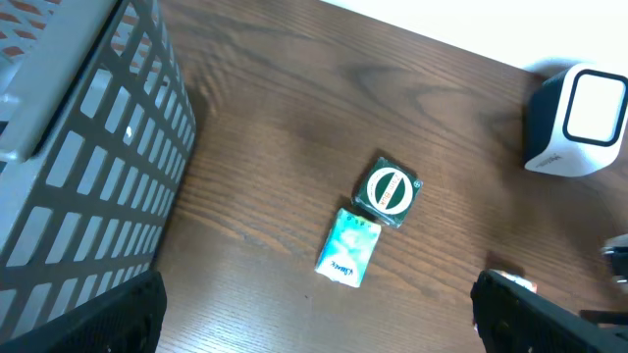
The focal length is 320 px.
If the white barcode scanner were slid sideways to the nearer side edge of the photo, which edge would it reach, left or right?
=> right
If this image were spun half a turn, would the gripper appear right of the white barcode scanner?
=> yes
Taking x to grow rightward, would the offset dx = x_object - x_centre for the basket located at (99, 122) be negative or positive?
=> negative
